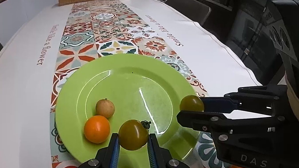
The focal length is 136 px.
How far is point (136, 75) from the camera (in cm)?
24.3
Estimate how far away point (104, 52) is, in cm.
29.3
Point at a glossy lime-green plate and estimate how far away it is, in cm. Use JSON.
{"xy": [135, 76], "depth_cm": 24.1}
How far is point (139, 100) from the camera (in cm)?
21.1
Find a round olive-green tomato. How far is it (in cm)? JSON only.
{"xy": [133, 134], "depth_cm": 10.9}
